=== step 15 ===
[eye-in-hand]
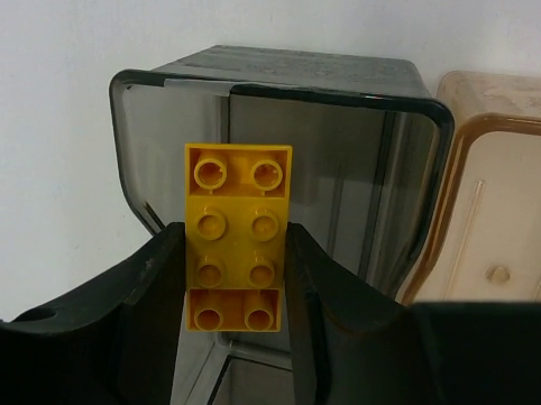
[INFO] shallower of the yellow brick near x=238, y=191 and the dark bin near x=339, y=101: dark bin
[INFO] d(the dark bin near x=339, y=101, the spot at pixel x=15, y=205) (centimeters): 19.5
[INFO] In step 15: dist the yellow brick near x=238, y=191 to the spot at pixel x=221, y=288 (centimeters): 3.2
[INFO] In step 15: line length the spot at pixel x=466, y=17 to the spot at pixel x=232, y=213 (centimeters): 9.6
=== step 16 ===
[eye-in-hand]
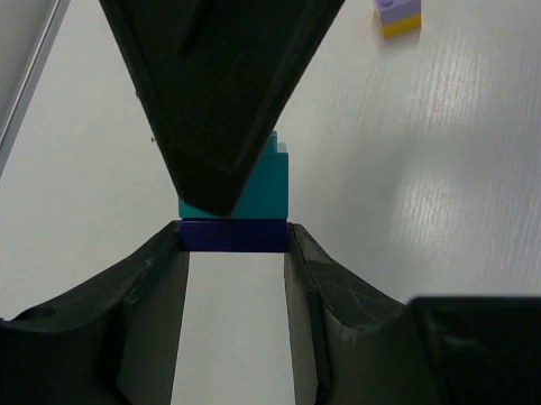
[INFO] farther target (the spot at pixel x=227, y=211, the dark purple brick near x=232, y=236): dark purple brick near x=232, y=236
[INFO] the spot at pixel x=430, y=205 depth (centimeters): 32.8
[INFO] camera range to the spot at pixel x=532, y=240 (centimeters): 30.2
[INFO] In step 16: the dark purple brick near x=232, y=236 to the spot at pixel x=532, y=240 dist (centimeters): 25.7
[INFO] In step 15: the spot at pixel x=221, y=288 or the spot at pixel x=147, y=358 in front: spot at pixel x=147, y=358
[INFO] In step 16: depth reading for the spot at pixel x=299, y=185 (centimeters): 36.4
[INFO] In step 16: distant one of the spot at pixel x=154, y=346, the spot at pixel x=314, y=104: spot at pixel x=314, y=104
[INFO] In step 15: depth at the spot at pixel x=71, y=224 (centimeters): 22.0
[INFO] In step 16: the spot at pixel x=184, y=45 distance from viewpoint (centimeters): 8.3
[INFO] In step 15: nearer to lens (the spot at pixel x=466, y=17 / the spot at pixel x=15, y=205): spot at pixel x=466, y=17
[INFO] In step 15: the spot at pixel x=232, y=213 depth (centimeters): 13.2
